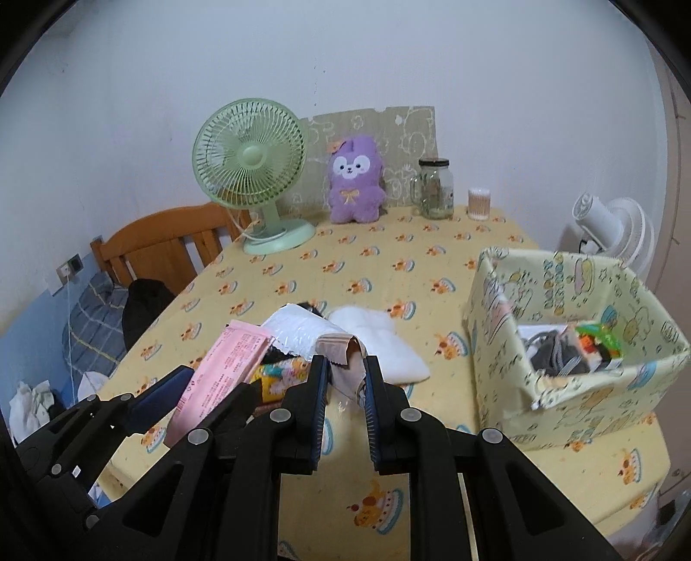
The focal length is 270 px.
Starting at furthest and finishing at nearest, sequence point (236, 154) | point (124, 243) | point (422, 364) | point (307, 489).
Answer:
point (124, 243) > point (236, 154) > point (422, 364) > point (307, 489)

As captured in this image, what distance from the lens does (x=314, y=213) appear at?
699mm

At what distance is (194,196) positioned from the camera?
2.372 ft

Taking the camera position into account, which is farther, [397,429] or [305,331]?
[305,331]

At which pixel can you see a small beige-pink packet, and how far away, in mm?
(345, 354), 110 mm

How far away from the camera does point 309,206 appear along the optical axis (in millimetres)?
718

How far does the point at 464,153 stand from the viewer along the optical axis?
570 millimetres

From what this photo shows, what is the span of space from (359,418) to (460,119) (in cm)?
69.6

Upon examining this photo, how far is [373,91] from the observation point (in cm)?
51.4

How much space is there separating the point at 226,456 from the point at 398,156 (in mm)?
704

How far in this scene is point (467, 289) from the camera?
1.105 feet

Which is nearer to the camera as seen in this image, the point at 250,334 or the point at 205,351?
the point at 250,334

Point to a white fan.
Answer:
(613, 228)

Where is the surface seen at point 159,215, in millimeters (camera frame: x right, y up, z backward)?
(-650, 290, -745)

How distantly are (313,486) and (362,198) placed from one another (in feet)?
1.823

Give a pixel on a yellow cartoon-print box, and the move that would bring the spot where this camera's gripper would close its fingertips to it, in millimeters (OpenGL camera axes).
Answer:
(561, 388), offset (109, -10, 35)

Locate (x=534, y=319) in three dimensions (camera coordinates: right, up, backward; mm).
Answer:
(204, -24, -231)

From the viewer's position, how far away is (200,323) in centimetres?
36.4

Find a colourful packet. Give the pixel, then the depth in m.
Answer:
(283,375), 0.132 m

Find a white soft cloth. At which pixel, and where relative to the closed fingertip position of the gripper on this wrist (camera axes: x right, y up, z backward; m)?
(380, 345), offset (0.030, -0.005, -0.094)

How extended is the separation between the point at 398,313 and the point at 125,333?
0.860m

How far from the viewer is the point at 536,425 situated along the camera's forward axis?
115mm
